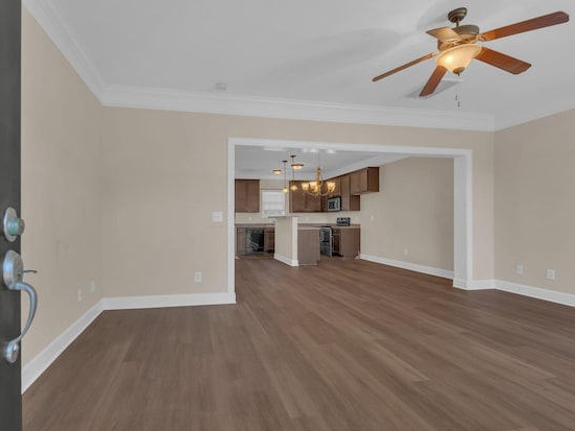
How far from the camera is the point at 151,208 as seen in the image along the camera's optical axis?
13.1 feet

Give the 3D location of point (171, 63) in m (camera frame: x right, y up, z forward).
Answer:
(-1.10, 1.44, 3.28)

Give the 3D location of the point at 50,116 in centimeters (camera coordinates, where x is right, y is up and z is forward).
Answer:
(-170, 71, 248)

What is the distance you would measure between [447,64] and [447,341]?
2155 millimetres

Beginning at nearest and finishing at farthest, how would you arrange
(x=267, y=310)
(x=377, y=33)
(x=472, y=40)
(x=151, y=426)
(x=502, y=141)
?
(x=151, y=426), (x=472, y=40), (x=377, y=33), (x=267, y=310), (x=502, y=141)

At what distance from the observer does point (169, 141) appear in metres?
4.06

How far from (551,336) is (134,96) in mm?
4779

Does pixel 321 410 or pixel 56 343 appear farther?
pixel 56 343

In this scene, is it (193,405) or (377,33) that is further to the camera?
(377,33)

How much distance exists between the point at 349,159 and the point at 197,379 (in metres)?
6.78

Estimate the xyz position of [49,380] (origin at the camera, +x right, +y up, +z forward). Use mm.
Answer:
(-1495, -1035, 2172)

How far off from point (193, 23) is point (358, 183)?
6.36 meters

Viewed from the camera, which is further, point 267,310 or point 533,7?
point 267,310

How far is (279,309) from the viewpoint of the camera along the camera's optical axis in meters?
3.90

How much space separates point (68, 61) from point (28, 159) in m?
1.15

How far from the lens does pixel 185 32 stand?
2.77 meters

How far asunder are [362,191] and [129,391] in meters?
7.04

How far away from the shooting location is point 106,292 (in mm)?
3856

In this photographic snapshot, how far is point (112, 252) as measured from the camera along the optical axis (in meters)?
3.88

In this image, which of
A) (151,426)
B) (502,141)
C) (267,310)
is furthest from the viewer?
(502,141)

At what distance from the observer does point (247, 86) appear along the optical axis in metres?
3.86

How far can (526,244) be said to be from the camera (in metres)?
4.63

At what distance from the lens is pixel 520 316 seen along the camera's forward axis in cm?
362
